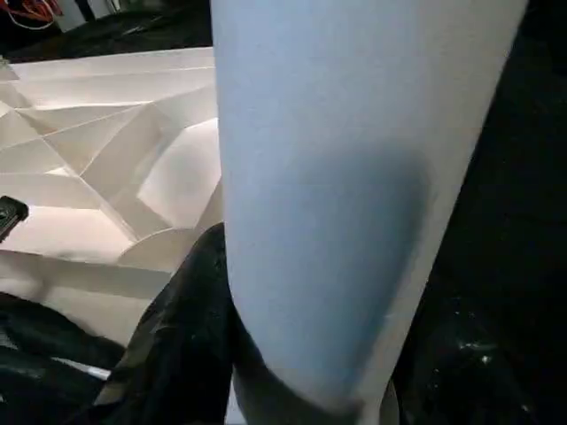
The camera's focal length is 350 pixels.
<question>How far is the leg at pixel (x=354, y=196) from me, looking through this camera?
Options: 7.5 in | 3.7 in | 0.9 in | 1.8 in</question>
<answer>1.8 in</answer>
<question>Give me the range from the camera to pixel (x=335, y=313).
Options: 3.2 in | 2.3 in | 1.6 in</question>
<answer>2.3 in</answer>
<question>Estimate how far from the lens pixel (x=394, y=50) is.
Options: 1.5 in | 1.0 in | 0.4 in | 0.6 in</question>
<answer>1.5 in</answer>
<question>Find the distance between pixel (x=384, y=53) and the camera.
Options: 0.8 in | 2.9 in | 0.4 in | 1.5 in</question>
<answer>1.5 in</answer>
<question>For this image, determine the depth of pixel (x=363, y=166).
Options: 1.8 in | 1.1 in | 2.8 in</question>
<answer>1.8 in</answer>
